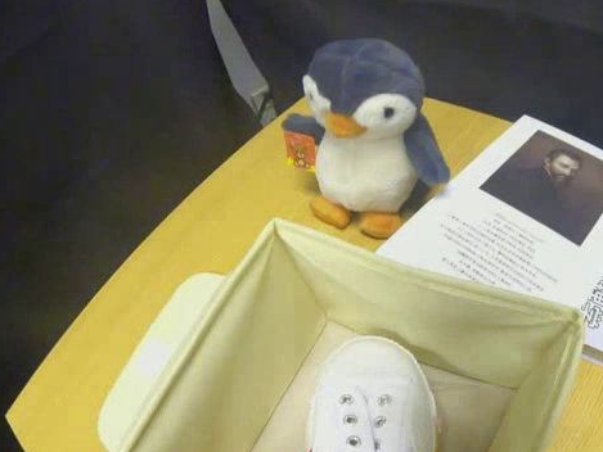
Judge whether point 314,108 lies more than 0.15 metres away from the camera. Yes
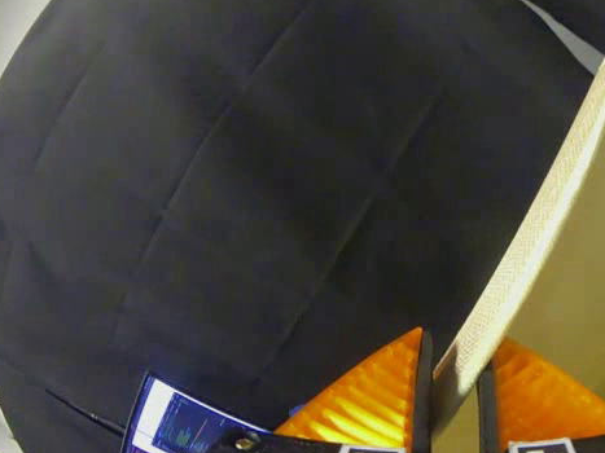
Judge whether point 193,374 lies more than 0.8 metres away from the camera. Yes
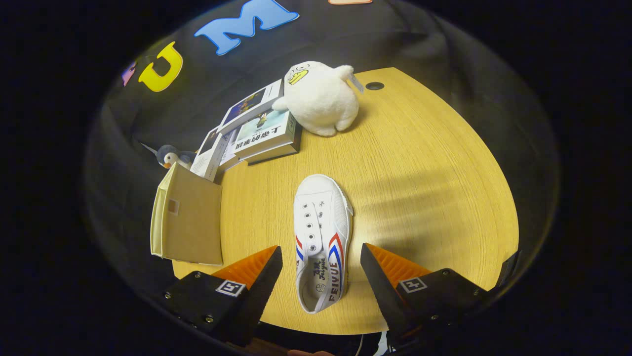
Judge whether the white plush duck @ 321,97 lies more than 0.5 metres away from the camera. No
